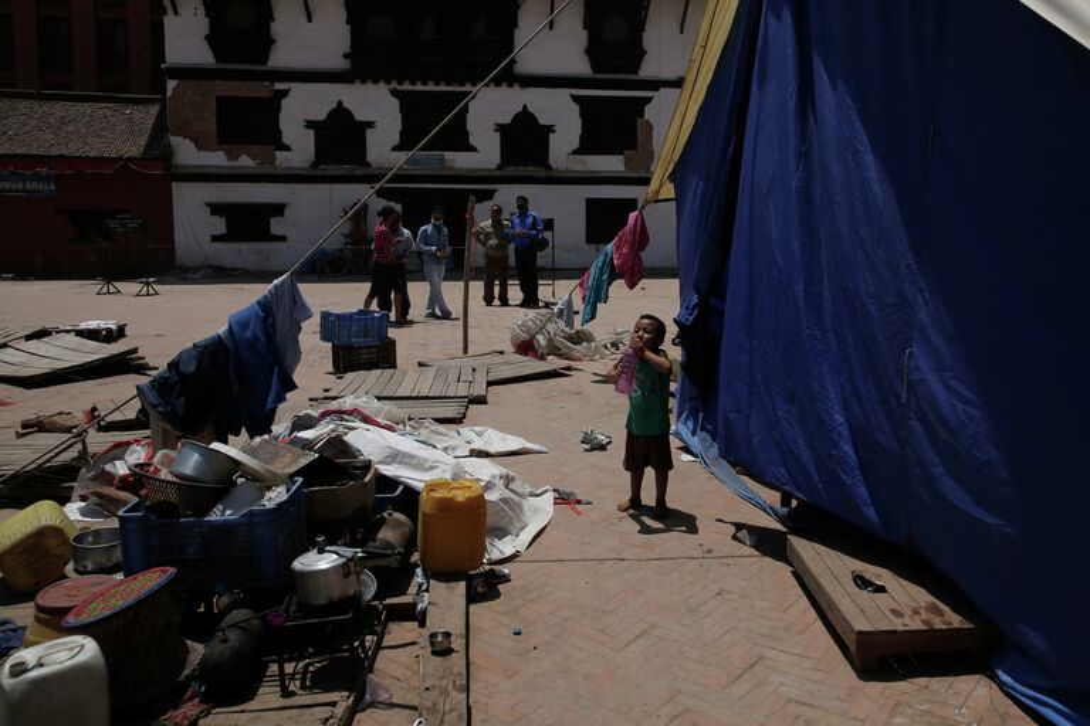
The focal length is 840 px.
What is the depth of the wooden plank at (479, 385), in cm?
883.6
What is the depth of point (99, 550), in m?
4.258
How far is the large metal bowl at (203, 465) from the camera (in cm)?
407.4
